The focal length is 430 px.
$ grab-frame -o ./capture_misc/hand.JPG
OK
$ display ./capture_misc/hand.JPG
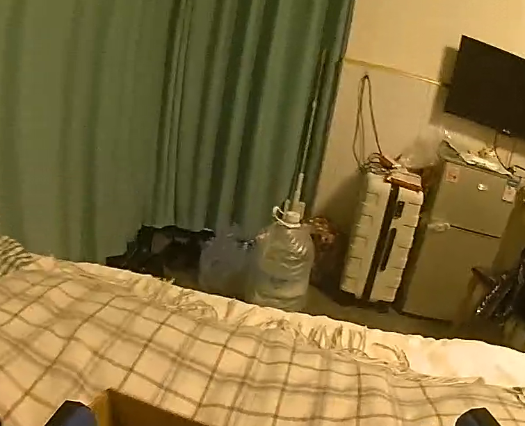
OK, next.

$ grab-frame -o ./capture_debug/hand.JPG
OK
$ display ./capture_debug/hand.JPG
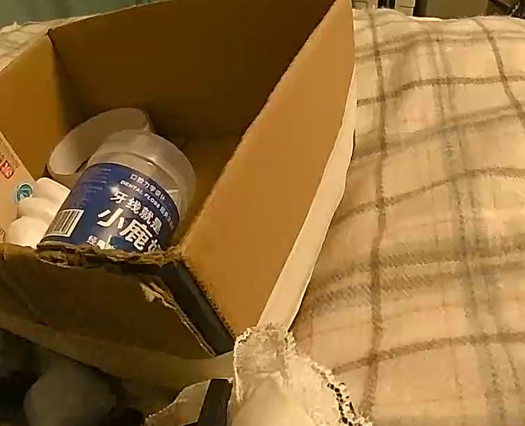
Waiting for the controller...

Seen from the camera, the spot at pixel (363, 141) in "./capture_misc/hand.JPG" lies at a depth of 7 ft.
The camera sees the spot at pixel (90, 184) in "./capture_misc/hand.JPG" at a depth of 6 ft.
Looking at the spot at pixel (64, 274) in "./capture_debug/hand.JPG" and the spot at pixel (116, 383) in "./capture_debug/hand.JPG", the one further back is the spot at pixel (116, 383) in "./capture_debug/hand.JPG".
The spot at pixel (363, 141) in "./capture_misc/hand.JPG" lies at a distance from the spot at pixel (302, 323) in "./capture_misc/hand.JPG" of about 5 ft.
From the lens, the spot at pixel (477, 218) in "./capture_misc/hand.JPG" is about 6 ft away.
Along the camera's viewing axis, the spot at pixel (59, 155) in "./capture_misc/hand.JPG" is 5 ft out.
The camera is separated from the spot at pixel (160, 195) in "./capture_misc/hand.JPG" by 8 ft.
